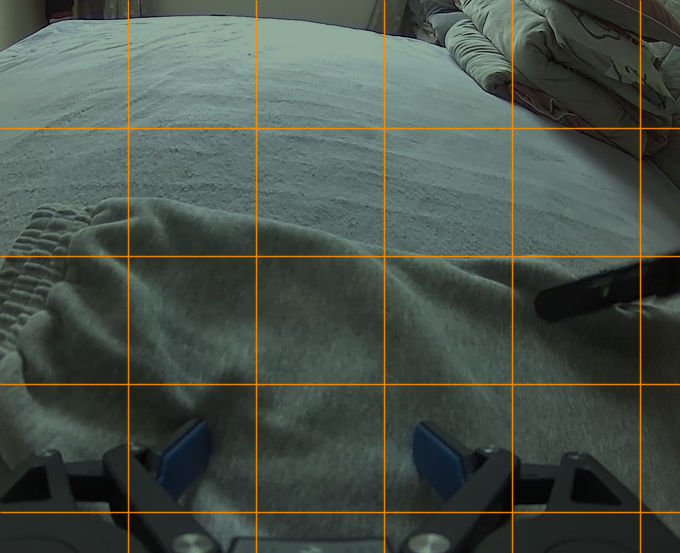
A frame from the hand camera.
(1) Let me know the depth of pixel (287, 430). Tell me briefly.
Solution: Around 0.141m.
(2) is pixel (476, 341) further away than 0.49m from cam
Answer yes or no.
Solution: No.
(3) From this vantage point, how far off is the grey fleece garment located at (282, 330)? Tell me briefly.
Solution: 0.177m, roughly.
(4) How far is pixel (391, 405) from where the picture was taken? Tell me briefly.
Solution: Close to 0.161m.
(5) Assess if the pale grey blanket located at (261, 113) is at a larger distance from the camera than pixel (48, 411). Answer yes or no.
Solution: Yes.
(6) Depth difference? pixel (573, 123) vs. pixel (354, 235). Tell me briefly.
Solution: Just about 0.496m.
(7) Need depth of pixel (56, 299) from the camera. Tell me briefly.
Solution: Estimated at 0.132m.
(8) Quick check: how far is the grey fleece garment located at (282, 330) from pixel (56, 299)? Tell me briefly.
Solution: About 0.099m, straight-line.
